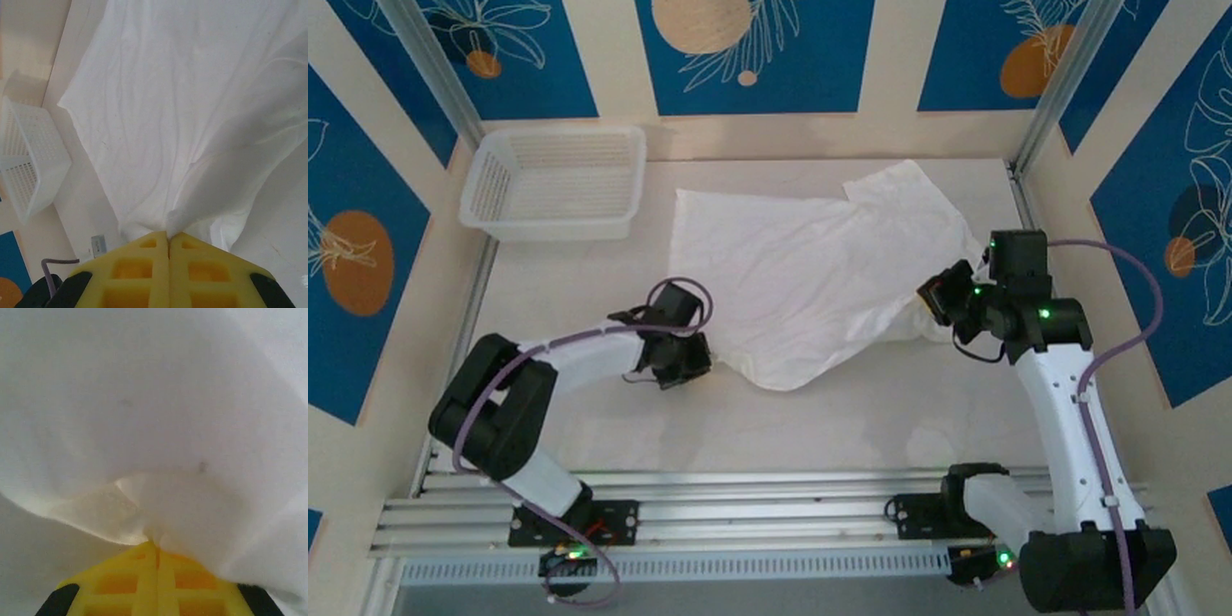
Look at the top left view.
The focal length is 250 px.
Tell me the distance from the viewpoint to the spot at (40, 104). No need to be exact. Tell me briefly. It's roughly 76 centimeters from the lens.
Guess how far the t-shirt @ (188, 123) is from the lens. No need to be exact. Tell me briefly. It's about 36 centimeters away.
Camera-to-spot at (16, 144) range? No need to be exact. Tell me briefly. 84 centimeters or so.
Which one's nearer, the spot at (164, 78) or the spot at (37, 27)? Tell me briefly. The spot at (164, 78) is the nearer one.
how far away is the spot at (33, 238) from the camera in this shot
No need to be exact. Tell me briefly. Its depth is about 84 centimeters.
Let me know the depth of the spot at (97, 296). No need to be exact. Tell me briefly. Around 6 centimeters.
